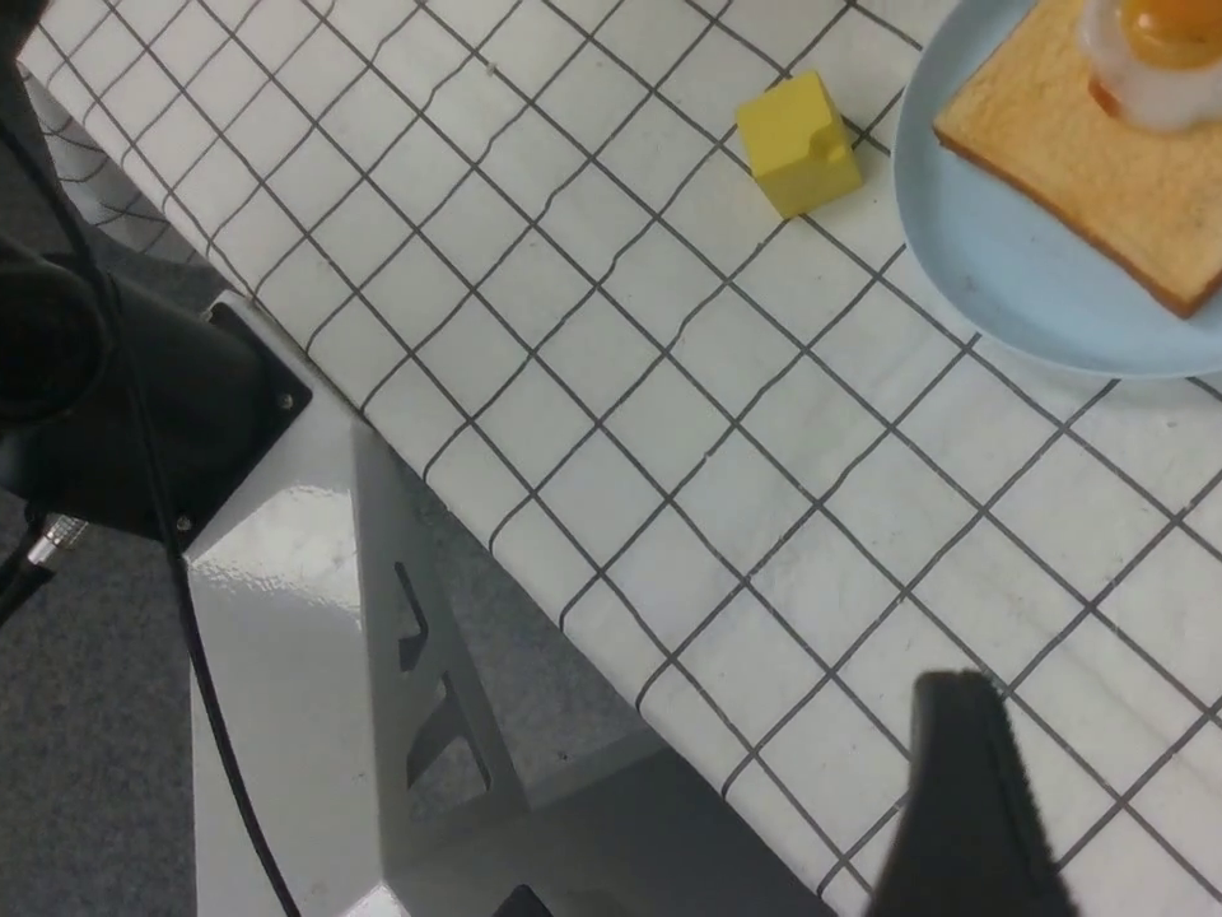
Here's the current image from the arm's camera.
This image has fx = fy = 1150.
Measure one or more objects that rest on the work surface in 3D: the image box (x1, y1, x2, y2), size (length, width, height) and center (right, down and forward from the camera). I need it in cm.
- yellow cube: [736, 71, 862, 219], [3.8, 3.7, 3.4], [7.6, -11.8, 44.7] cm

